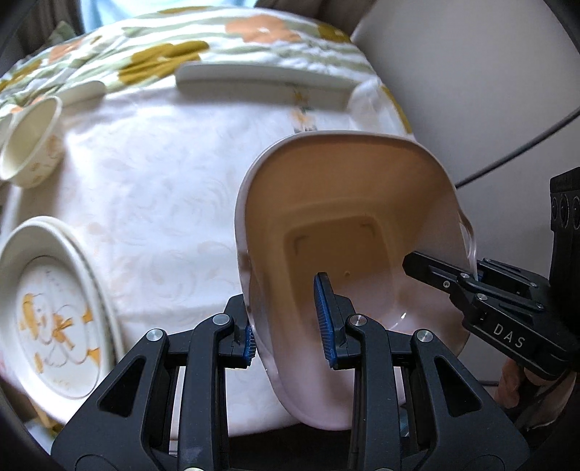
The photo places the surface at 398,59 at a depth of 0.720 meters.
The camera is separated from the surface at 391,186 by 0.143 meters.
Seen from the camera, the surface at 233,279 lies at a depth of 0.179 meters.
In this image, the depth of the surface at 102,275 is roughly 0.140 meters.
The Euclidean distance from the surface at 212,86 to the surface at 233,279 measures 0.235 meters.
